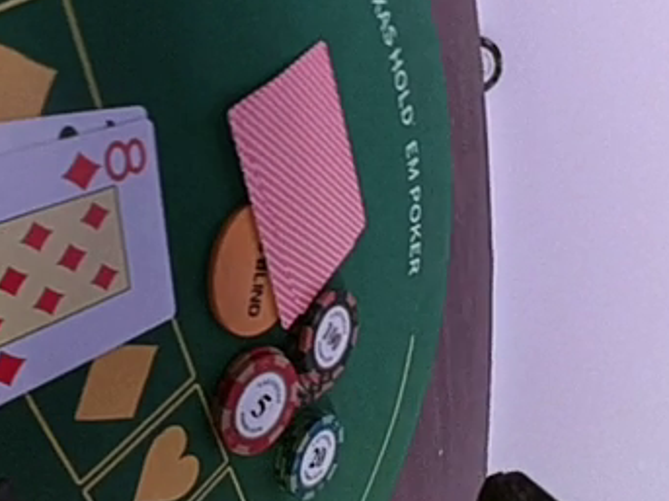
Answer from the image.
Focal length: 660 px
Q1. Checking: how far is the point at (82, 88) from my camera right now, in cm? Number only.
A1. 15.9

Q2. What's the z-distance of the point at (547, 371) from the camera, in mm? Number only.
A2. 551

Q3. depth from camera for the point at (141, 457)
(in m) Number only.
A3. 0.202

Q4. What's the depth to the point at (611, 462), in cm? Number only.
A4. 56.0

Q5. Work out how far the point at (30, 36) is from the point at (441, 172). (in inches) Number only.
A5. 10.2

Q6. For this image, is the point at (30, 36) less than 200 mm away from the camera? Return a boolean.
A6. True

